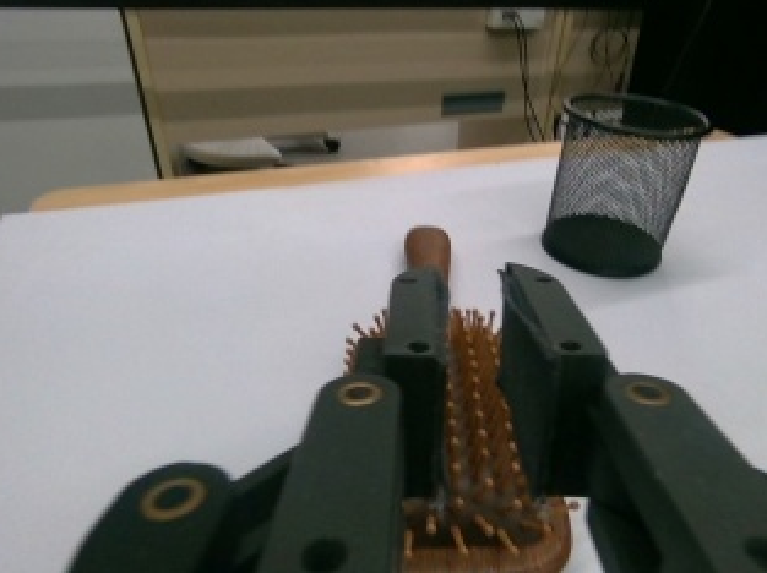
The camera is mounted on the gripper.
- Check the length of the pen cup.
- I'd guess 125 mm.
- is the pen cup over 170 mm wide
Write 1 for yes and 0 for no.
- 0
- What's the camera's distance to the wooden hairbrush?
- Maybe 144 mm.
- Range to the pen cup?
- The camera is 300 mm from the pen cup.
